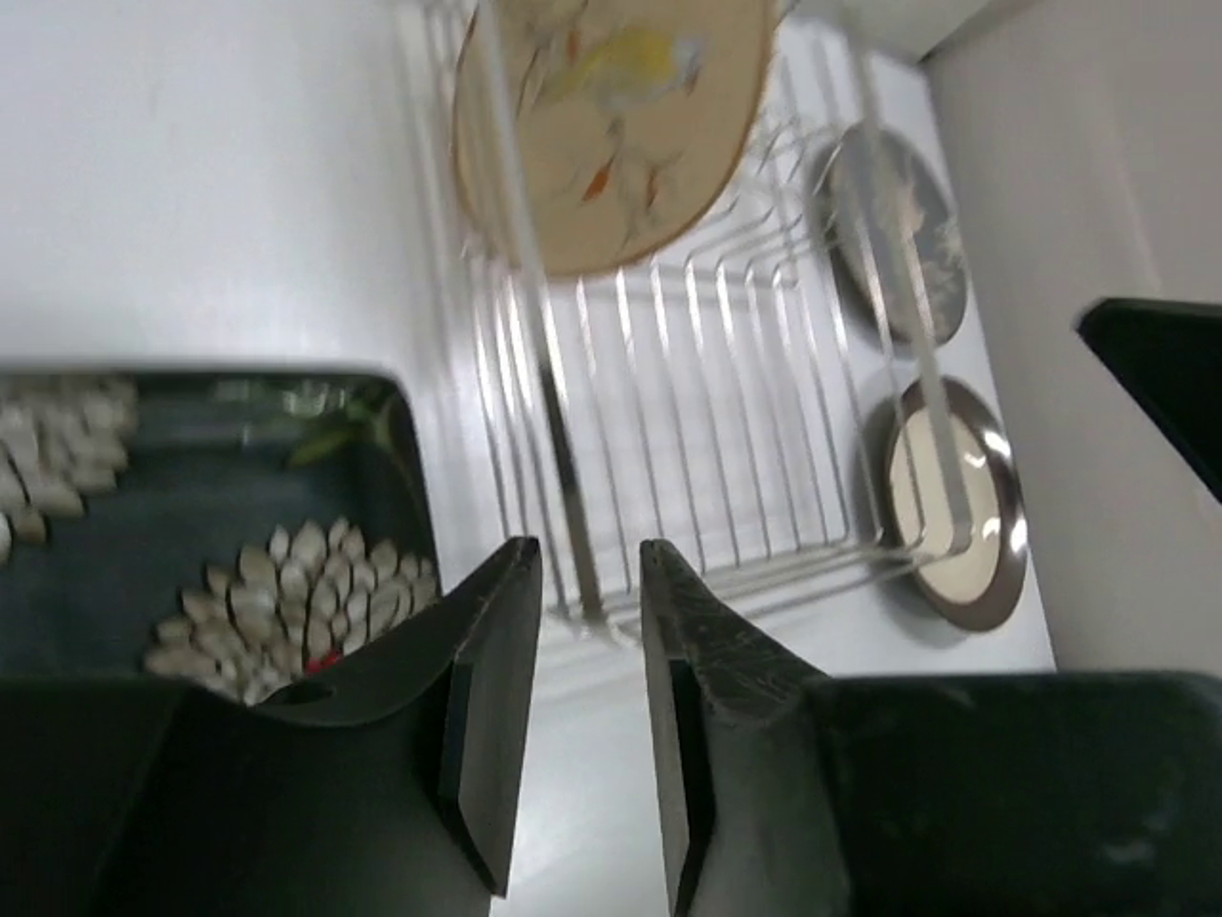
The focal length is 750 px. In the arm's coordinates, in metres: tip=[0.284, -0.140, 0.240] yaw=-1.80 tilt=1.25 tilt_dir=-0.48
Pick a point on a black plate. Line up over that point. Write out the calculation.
Black plate: at (239, 457)
Where the gripper would land: (297, 622)
Offset right in the picture ≈ -0.033 m
Offset up in the picture ≈ 0.067 m
Picture right, in the arm's axes = (cos(yaw), sin(yaw)) = (cos(-1.80), sin(-1.80)) = (-0.227, -0.974)
Picture up, in the arm's axes = (-sin(yaw), cos(yaw)) = (0.974, -0.227)
Move = offset right × picture right + offset up × picture up = -0.033 × (-0.227, -0.974) + 0.067 × (0.974, -0.227) = (0.073, 0.017) m
Target = tip + move = (0.284, -0.140) + (0.073, 0.017) = (0.357, -0.123) m
Length of the move = √(0.073² + 0.017²) = 0.075 m
Lined up before moving (within 0.02 m)? 0.075 ≥ 0.02, so no
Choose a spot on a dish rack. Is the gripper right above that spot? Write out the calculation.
Dish rack: at (690, 396)
Where the gripper would land: (297, 622)
Offset right in the picture ≈ 0.237 m
Offset up in the picture ≈ 0.160 m
Picture right, in the arm's axes = (cos(yaw), sin(yaw)) = (cos(-1.80), sin(-1.80)) = (-0.227, -0.974)
Picture up, in the arm's axes = (-sin(yaw), cos(yaw)) = (0.974, -0.227)
Move = offset right × picture right + offset up × picture up = 0.237 × (-0.227, -0.974) + 0.160 × (0.974, -0.227) = (0.102, -0.267) m
Target = tip + move = (0.284, -0.140) + (0.102, -0.267) = (0.386, -0.407) m
Length of the move = √(0.102² + (-0.267)²) = 0.286 m
Lined up (within 0.02 m)? 0.286 ≥ 0.02, so no
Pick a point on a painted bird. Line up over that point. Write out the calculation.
Painted bird: at (638, 65)
Where the gripper would land: (297, 622)
Offset right in the picture ≈ 0.095 m
Offset up in the picture ≈ 0.255 m
Picture right, in the arm's axes = (cos(yaw), sin(yaw)) = (cos(-1.80), sin(-1.80)) = (-0.227, -0.974)
Picture up, in the arm's axes = (-sin(yaw), cos(yaw)) = (0.974, -0.227)
Move = offset right × picture right + offset up × picture up = 0.095 × (-0.227, -0.974) + 0.255 × (0.974, -0.227) = (0.227, -0.150) m
Target = tip + move = (0.284, -0.140) + (0.227, -0.150) = (0.511, -0.290) m
Length of the move = √(0.227² + (-0.150)²) = 0.272 m
Lined up before moving (within 0.02 m)? 0.272 ≥ 0.02, so no
